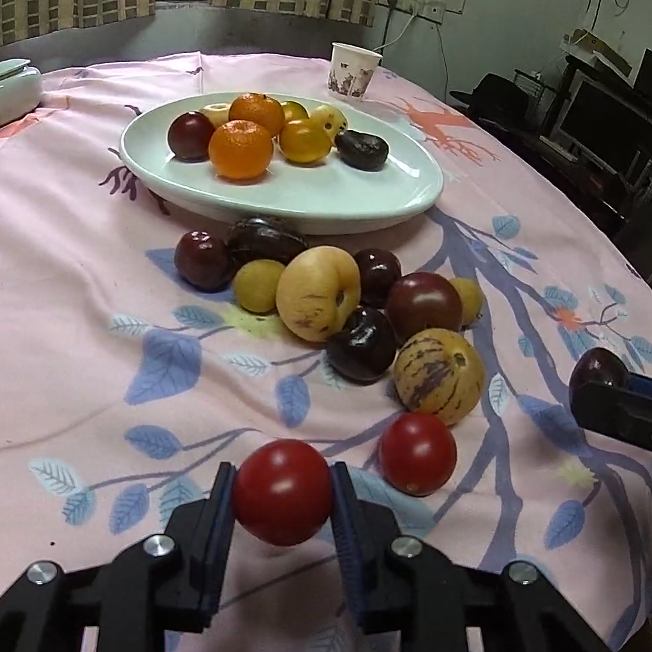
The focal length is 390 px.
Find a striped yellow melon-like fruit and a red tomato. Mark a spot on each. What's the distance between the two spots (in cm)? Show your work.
Striped yellow melon-like fruit: pixel (436, 376), depth ≈ 14.9 cm
Red tomato: pixel (281, 499), depth ≈ 10.2 cm
Gap in the image plane ≈ 7.1 cm
Depth gap = 14.9 - 10.2 = 4.7 cm
Distance = √(gap in the image plane² + depth gap²) = √(7.1² + 4.7²) = 8.5 cm
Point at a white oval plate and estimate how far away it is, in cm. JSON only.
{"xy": [345, 191], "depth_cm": 27.4}
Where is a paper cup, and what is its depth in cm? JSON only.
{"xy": [352, 69], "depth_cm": 41.7}
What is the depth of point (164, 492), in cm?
13.9
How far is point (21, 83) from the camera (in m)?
0.332
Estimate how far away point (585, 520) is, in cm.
12.6
